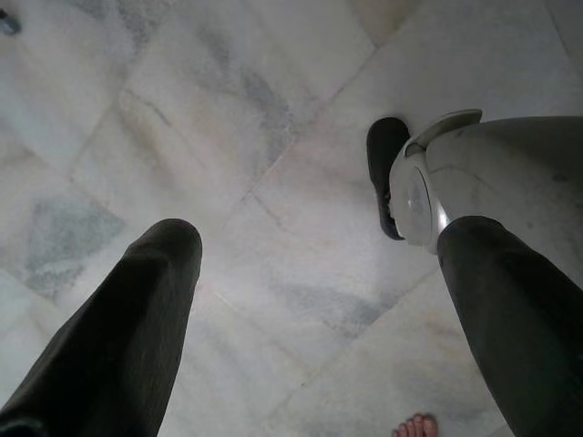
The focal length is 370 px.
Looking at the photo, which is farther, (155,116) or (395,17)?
(155,116)

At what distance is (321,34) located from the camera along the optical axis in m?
0.546

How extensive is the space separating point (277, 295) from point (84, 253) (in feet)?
1.191

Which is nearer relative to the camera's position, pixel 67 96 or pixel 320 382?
pixel 67 96

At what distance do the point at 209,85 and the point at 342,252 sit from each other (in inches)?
13.55

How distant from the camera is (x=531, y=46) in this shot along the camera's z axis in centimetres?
51.9

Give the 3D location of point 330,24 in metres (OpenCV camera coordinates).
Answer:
(0.053, -0.285, 0.543)

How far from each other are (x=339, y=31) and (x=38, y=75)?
49.0 centimetres

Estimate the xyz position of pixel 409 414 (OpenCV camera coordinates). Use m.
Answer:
(0.212, 0.362, 0.677)

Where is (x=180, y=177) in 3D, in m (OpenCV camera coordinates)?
(-0.190, -0.067, 0.621)

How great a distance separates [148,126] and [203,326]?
36.7cm

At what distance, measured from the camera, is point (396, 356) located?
65.3 centimetres

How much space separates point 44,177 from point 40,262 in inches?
6.47

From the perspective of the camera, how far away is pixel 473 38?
0.525 meters

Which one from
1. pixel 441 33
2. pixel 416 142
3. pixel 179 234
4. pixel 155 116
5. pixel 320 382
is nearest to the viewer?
pixel 179 234

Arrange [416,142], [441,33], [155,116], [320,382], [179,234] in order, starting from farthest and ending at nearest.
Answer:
[320,382] > [155,116] > [441,33] > [416,142] > [179,234]

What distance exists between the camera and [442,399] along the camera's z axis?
66.2 centimetres

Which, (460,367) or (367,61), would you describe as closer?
(367,61)

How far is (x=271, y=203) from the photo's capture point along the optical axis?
0.615 meters

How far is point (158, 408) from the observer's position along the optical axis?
74mm

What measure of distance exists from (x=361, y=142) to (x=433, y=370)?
0.418 m

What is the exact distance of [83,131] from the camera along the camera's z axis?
2.035 ft

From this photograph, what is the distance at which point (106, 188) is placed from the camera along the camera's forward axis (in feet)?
2.104
